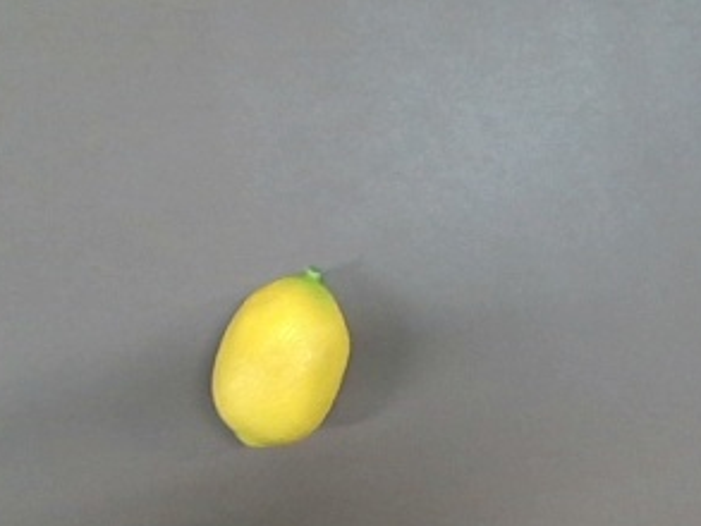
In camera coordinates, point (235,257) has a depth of 49.6 centimetres.
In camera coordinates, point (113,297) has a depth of 50.0 centimetres.
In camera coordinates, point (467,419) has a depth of 49.2 centimetres.
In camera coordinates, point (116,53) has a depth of 49.4 centimetres.
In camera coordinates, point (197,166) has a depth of 49.4 centimetres.
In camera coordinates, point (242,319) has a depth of 45.4 centimetres.
